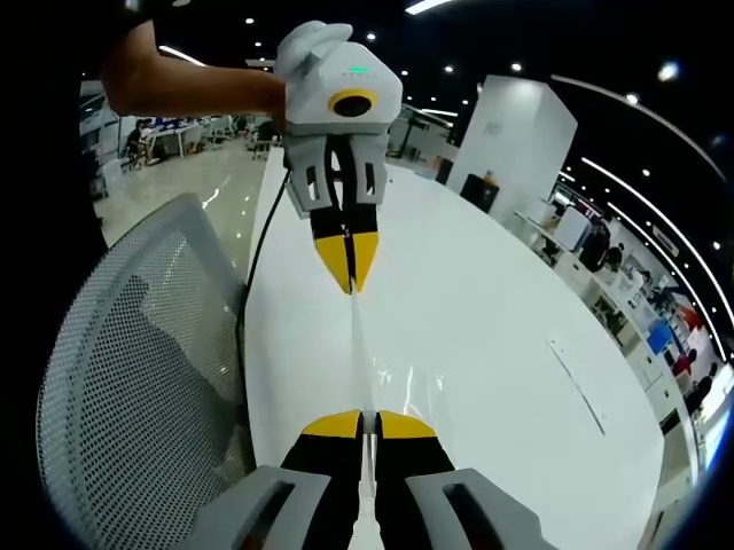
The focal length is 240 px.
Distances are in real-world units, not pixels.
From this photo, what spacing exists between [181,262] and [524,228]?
2789mm

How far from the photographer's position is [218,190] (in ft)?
8.199

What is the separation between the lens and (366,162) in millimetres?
173

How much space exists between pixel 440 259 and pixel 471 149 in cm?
237.5

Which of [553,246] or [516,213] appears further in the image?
[553,246]

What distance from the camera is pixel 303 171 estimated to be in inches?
6.22

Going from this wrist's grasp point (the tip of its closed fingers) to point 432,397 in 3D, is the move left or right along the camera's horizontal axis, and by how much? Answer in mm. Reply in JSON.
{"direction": "right", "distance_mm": 71}

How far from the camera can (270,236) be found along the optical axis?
44.8cm

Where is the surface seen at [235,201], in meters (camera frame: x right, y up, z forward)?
(-1.513, 1.077, 2.353)

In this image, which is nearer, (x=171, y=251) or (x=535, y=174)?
(x=171, y=251)

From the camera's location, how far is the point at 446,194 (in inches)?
52.27

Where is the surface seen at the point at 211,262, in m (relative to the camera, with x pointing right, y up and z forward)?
(-0.212, 0.043, 0.281)

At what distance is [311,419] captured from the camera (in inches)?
8.60

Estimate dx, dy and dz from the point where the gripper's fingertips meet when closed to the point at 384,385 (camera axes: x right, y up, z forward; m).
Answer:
(0.010, -0.053, 0.147)

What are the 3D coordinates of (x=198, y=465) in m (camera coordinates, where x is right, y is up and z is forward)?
(-0.134, -0.137, 0.121)

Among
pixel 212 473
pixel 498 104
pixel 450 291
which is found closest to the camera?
pixel 212 473

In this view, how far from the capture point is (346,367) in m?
0.280

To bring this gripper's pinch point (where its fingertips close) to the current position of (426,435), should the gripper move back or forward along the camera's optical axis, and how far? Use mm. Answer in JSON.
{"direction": "back", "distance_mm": 48}

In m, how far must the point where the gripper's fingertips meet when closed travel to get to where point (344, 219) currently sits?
0.136

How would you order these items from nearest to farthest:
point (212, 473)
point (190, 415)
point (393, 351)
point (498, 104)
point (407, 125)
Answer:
point (212, 473), point (190, 415), point (393, 351), point (498, 104), point (407, 125)

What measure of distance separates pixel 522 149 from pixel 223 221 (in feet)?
9.989

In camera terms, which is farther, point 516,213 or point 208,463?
point 516,213

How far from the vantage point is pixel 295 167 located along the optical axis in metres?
0.156

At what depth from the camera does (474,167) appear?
7.234ft

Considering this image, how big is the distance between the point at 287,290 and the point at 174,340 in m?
0.193

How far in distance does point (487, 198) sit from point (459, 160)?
609 millimetres

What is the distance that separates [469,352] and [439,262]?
0.264 meters
